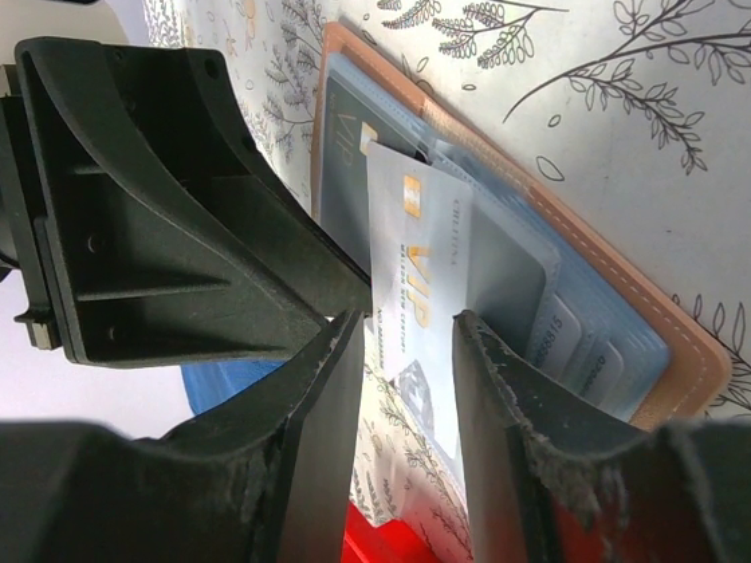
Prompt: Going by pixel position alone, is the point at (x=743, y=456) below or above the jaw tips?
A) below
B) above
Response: A

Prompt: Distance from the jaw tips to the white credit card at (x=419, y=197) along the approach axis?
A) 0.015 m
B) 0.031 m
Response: B

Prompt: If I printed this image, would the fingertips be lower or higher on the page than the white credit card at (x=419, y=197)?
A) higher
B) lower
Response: B

